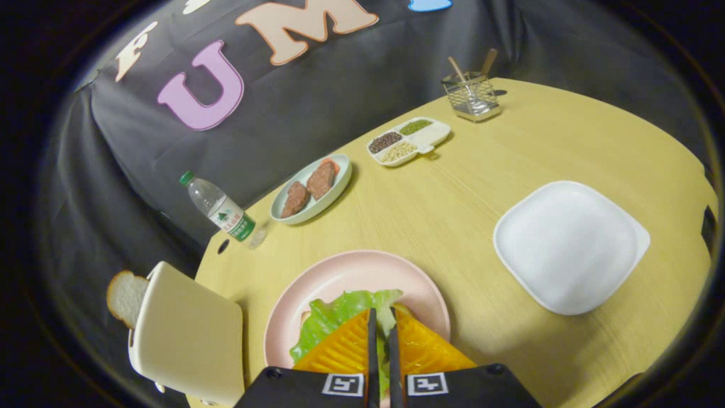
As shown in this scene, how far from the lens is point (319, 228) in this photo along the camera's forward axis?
0.392m

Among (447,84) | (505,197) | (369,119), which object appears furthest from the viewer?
(369,119)

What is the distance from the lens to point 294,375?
2.40 inches

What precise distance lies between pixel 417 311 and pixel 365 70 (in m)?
0.724

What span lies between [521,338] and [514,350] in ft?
0.040

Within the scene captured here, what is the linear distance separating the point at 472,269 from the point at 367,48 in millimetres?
726

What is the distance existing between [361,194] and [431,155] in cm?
14.7

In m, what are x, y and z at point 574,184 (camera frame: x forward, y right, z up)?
(0.172, 0.225, 0.031)

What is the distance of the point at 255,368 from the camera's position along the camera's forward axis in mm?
212

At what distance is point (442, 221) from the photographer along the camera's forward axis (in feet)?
0.868

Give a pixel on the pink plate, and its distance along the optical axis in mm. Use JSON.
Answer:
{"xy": [352, 274], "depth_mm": 249}

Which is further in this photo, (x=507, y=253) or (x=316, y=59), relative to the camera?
(x=316, y=59)

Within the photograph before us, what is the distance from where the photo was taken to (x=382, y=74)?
0.620m

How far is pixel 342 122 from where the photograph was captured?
0.703 meters

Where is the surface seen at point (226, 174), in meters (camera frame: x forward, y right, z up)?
(0.729, -0.489, 0.129)

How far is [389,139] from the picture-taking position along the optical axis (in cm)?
49.7

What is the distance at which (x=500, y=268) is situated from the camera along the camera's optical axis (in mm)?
177

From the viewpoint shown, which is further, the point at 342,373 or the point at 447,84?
the point at 447,84
